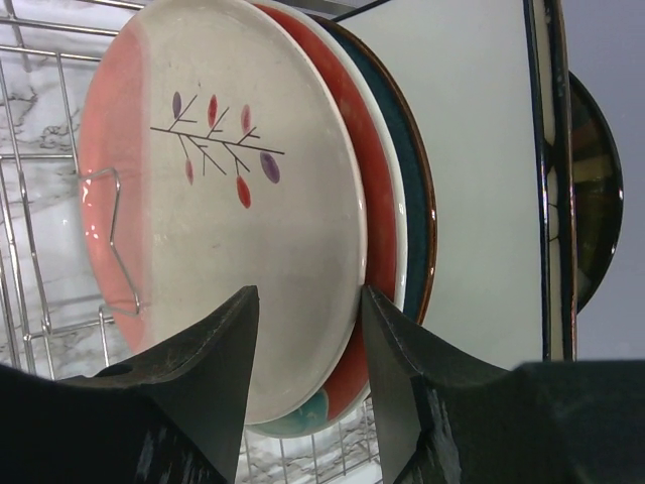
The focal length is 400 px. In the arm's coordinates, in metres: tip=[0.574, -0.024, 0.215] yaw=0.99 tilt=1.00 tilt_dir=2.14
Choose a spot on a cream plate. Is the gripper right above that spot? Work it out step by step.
Cream plate: at (216, 121)
Where the gripper would land: (295, 293)
Error right in the picture ≈ -0.020 m
Error up in the picture ≈ 0.076 m
Picture right, in the arm's axes = (cos(yaw), sin(yaw)) = (cos(0.99), sin(0.99)) = (0.549, 0.836)
Picture up, in the arm's axes = (-sin(yaw), cos(yaw)) = (-0.836, 0.549)
Move = error right · picture right + error up · picture up = -0.020 · (0.549, 0.836) + 0.076 · (-0.836, 0.549) = (-0.075, 0.025) m
Goal = tip + move = (0.574, -0.024) + (-0.075, 0.025) = (0.499, 0.001) m
Distance to move = √((-0.075)² + 0.025²) = 0.079 m
Lined up (within 0.02 m)? 0.079 ≥ 0.02, so no
